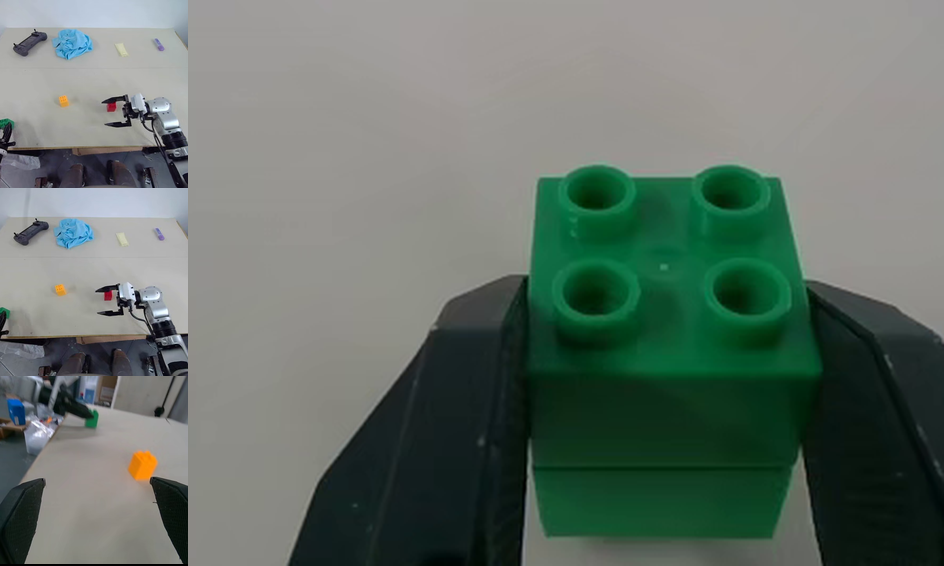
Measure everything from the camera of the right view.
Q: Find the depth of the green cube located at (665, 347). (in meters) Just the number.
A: 0.087
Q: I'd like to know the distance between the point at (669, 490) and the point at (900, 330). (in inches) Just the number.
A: 1.5
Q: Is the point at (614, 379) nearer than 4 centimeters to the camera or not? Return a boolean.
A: False
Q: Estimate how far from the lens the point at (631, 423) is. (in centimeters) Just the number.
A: 9.2
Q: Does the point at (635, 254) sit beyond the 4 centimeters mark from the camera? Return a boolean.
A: True
